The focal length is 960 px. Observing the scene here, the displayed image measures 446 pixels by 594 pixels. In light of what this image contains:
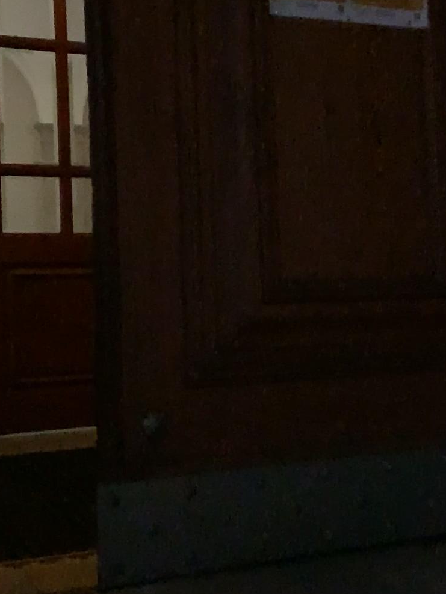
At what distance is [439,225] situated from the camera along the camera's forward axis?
7.52ft

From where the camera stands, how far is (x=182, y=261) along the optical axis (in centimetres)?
208

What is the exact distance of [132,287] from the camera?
6.68 feet

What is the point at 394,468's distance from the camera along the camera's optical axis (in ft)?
7.23

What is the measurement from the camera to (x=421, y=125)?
228 cm

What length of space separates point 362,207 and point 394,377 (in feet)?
1.35

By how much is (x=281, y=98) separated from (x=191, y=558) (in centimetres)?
103

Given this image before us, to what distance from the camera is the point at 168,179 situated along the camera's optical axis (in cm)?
207

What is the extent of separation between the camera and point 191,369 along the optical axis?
82.1 inches

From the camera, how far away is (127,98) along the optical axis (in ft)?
6.65

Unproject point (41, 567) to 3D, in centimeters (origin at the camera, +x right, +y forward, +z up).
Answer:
(-41, 225, -62)

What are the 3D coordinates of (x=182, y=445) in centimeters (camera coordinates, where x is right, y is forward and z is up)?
(-9, 207, -32)

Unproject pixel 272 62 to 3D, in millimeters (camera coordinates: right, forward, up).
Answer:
(112, 2163, 538)

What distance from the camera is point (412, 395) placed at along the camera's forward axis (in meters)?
2.26
